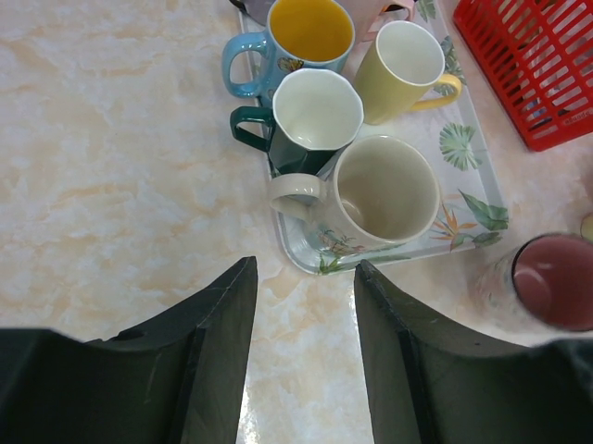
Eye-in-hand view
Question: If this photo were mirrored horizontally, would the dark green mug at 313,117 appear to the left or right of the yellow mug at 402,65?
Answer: Right.

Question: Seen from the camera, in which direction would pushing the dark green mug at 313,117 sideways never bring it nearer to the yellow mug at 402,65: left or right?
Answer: Left.

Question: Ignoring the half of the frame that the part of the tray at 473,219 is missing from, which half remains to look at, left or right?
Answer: Right.

